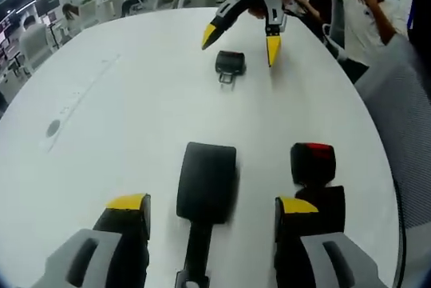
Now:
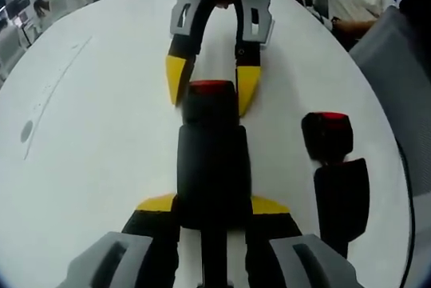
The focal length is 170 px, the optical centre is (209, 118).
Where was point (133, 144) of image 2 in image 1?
[149, 154]
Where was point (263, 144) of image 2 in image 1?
[254, 166]
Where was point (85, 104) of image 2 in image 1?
[112, 116]
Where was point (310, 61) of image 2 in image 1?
[312, 93]
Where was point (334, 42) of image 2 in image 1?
[341, 73]
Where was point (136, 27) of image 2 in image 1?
[160, 52]
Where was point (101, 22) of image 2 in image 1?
[129, 40]
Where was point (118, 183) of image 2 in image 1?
[132, 182]
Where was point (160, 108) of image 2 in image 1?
[174, 128]
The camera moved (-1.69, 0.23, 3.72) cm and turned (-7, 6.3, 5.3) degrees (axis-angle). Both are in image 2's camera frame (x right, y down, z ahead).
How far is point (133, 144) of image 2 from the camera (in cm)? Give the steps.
In image 1: (149, 154)
Lens distortion: too large to triangulate
Estimated depth ≈ 14.8 cm
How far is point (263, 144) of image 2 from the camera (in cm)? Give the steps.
In image 1: (254, 166)
Lens distortion: small
Corrected for the turn = (254, 166) rotated by (7, -6.3, -5.3) degrees = (237, 140)
Shift in x = 237 - 263 = -26 px
Pixels from centre = 237 - 209 = 28 px
Depth = (focal length × move right - pixels from centre × move ahead) / shift = (170 × (-1.69) - 28 × 3.72) / (-26) = (-287.3 - 104.16) / (-26) = -391.46 / (-26) = 15.1 cm
